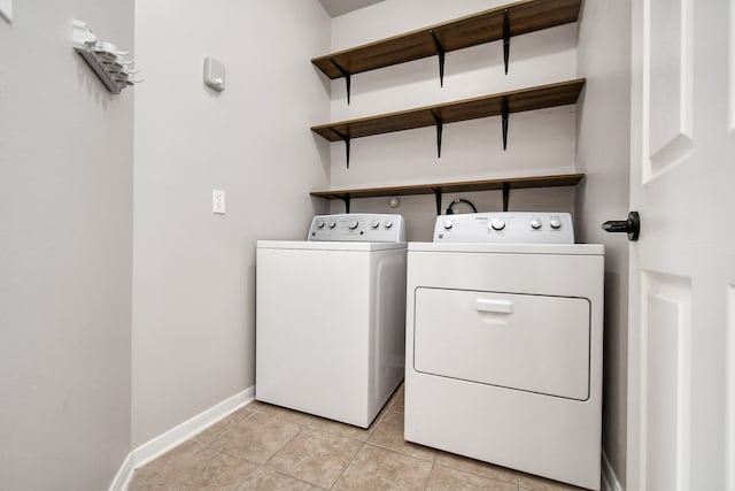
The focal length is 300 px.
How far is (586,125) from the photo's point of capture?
1531 millimetres

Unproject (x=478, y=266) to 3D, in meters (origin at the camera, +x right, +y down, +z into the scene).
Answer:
(0.44, 0.08, 1.21)

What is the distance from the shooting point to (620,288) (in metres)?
1.03

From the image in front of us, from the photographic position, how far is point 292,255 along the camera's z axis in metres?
1.59

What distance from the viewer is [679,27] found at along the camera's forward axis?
1.61 ft

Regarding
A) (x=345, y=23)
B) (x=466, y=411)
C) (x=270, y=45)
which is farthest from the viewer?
(x=345, y=23)

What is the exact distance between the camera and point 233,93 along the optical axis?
1.60m

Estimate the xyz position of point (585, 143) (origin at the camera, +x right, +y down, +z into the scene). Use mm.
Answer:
(1119, -526, 1561)

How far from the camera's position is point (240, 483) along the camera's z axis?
3.67 ft

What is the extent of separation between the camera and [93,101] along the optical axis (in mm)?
880

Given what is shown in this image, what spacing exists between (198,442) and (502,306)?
4.68ft

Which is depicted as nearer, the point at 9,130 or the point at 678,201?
the point at 678,201

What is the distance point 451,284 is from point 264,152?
1320mm

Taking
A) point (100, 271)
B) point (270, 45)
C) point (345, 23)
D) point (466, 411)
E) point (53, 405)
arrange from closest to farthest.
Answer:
point (53, 405), point (100, 271), point (466, 411), point (270, 45), point (345, 23)

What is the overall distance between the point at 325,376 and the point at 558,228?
135 cm

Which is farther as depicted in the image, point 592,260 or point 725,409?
point 592,260

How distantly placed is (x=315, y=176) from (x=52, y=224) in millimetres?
1721

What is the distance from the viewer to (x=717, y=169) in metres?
0.39

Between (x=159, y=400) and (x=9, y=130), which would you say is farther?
(x=159, y=400)

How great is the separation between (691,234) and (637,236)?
228mm

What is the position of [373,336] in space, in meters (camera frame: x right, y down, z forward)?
(0.03, 0.44, 1.46)

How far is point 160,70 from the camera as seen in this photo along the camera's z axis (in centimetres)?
124

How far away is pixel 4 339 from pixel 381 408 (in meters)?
1.48
